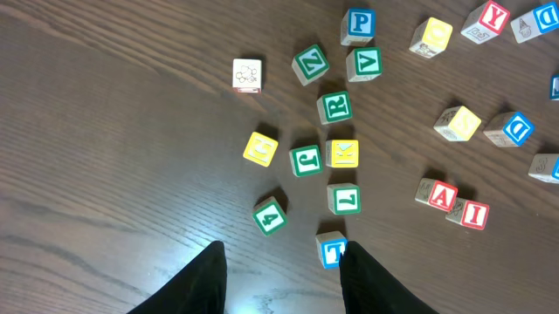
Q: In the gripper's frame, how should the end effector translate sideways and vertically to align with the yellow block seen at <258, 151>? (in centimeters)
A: left: 2.4 cm, down: 5.8 cm
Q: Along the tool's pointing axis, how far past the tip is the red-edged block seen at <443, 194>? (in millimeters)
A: 201 mm
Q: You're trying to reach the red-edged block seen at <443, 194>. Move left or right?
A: right
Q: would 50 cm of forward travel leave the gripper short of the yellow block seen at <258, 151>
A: no
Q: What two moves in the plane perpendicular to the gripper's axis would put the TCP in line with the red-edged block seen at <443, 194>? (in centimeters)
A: right: 18.5 cm, down: 10.9 cm
